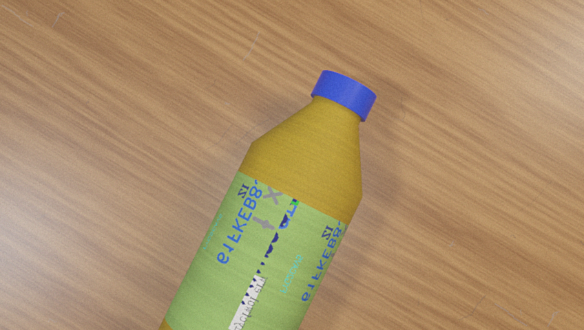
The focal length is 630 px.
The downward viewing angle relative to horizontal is 87 deg.
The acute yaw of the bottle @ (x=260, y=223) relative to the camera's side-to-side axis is 64 deg.
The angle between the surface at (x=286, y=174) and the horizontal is 15 deg.
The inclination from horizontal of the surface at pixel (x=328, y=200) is 28 deg.
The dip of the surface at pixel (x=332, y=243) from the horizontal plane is 59 deg.
